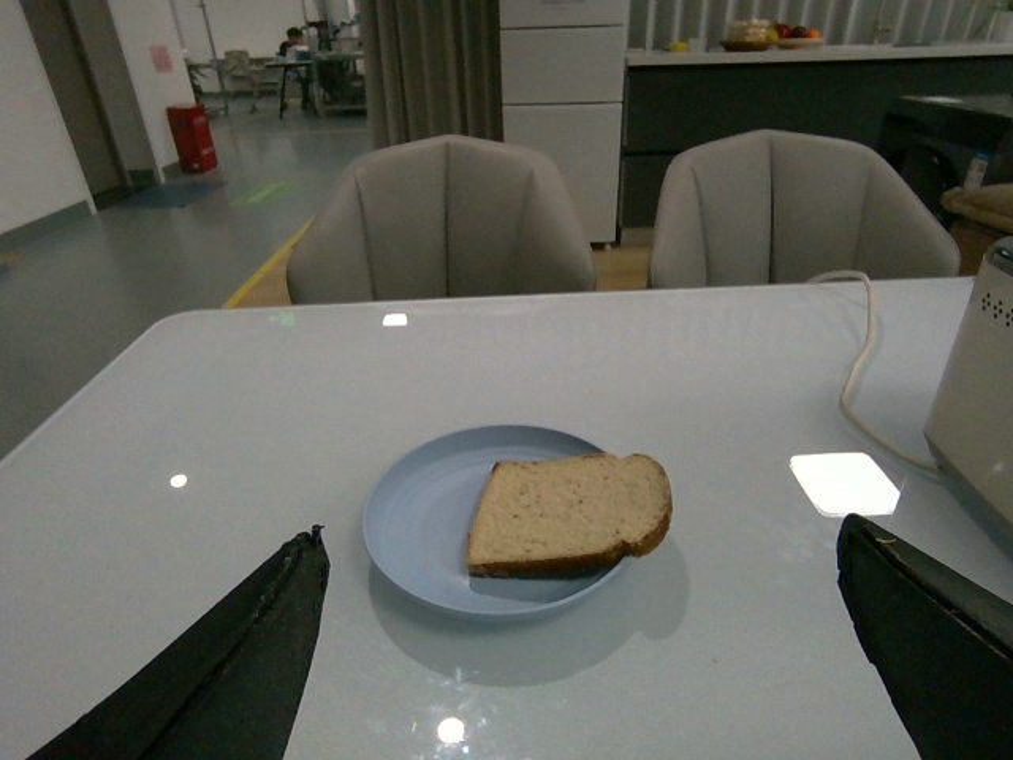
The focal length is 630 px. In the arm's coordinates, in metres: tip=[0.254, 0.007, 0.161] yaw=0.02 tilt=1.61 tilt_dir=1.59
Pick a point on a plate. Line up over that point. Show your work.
Plate: at (420, 515)
Going straight down, the gripper lands: below the picture
Gap right in the picture ≈ -0.068 m
Gap up in the picture ≈ 0.293 m
Picture right, in the arm's axes = (cos(yaw), sin(yaw)) = (cos(0.02), sin(0.02)) = (1.000, 0.020)
Picture up, in the arm's axes = (-sin(yaw), cos(yaw)) = (-0.020, 1.000)
Move = gap right * picture right + gap up * picture up = -0.068 * (1.000, 0.020) + 0.293 * (-0.020, 1.000) = (-0.074, 0.292) m
Target = tip + move = (0.254, 0.007) + (-0.074, 0.292) = (0.180, 0.299) m
Length of the move = sqrt((-0.074)^2 + 0.292^2) = 0.301 m
Lined up already (within 0.02 m)? 0.301 >= 0.02, so no
